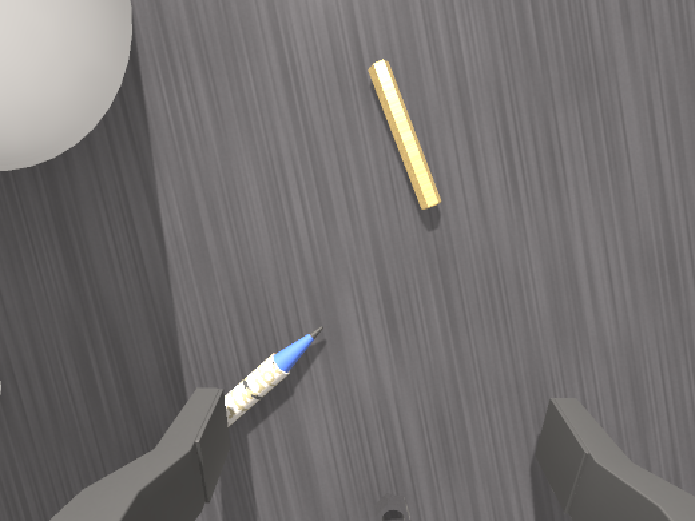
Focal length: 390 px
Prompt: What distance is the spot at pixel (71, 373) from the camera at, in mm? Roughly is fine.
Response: I'd estimate 120 mm.

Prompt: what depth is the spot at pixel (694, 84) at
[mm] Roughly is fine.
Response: The spot at pixel (694, 84) sits about 107 mm away.

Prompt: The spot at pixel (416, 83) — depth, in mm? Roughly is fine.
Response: 109 mm from the camera.

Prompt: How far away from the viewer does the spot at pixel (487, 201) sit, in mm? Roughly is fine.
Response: 112 mm.

